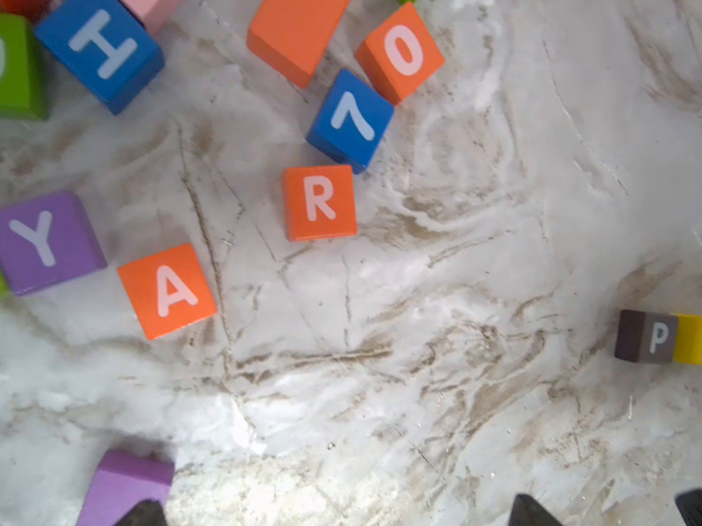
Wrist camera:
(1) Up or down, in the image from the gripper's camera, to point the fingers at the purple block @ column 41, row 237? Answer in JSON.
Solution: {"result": "up"}
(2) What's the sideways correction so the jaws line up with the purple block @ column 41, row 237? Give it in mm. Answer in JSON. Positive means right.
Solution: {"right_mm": -107}
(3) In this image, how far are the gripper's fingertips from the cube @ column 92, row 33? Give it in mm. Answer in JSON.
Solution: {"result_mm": 169}
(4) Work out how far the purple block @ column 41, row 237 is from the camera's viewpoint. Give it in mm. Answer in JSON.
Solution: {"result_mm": 140}
